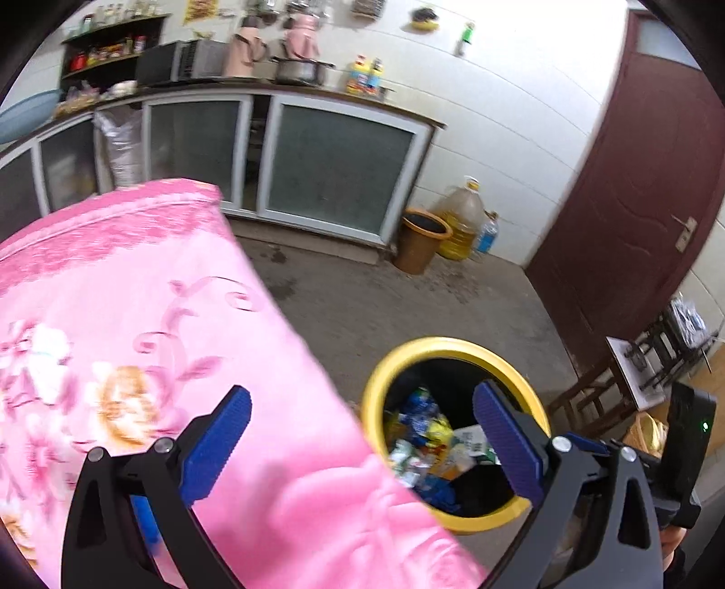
Camera-to-pink flowered cloth at pixel column 136, row 326 range? Give it in inches. Just the number.
Answer: 8.4
The pink flowered cloth at pixel column 136, row 326 is how far from the point at column 505, row 431? Give it in inches. Just the number.
Answer: 12.2
Which has the lower depth value, the point at column 142, row 326 or the point at column 381, row 277?
Answer: point at column 142, row 326
Which is farther out, the point at column 334, row 541 or the point at column 275, row 373?
Answer: point at column 275, row 373
Seen from the camera, which is farther off, the point at column 440, row 109 or the point at column 505, row 431?
Answer: point at column 440, row 109
Estimate the camera's range to the point at column 241, row 295. Give it in inches. Just the number.
Answer: 11.5
what's the real distance the point at column 142, row 326 to the point at column 241, row 295
Give it in inches. Just the number.
Answer: 4.7
